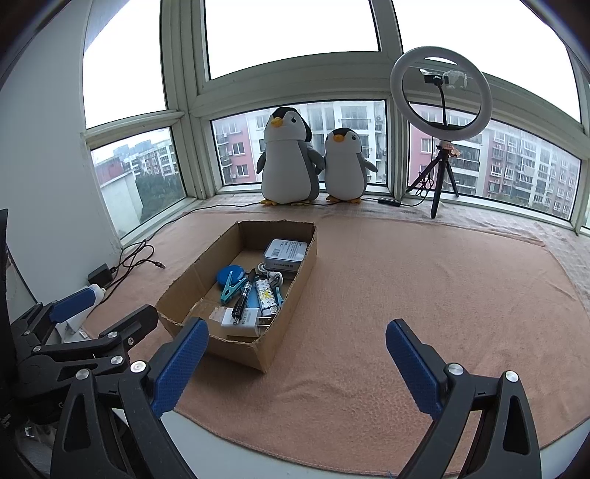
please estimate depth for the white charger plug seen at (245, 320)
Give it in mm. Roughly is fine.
around 272 mm
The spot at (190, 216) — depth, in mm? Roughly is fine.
around 710 mm
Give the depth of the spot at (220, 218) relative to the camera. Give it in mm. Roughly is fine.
around 645 mm
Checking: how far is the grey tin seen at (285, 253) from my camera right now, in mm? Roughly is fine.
around 380 mm
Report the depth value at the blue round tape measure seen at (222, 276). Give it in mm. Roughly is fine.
around 376 mm
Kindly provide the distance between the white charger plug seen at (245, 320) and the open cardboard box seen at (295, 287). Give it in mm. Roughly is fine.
around 77 mm
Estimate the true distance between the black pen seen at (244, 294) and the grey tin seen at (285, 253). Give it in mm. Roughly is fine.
around 109 mm
